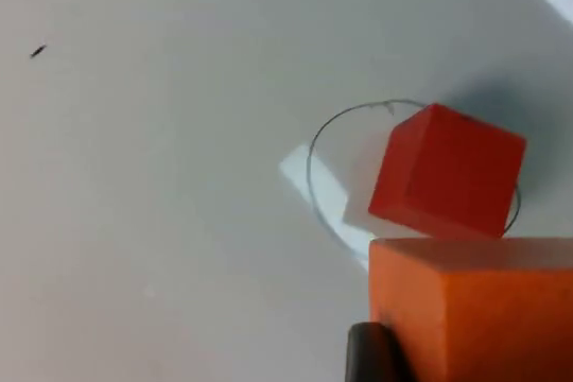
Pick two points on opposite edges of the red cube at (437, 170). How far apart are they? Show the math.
Real span ≈ 7.0 cm
Edges: (384, 155), (514, 193)
Span in pixels = √((514 − 384)² + (193 − 155)²) = 135 px
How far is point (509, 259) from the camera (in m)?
0.105
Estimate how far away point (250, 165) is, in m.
0.338
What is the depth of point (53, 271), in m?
0.312
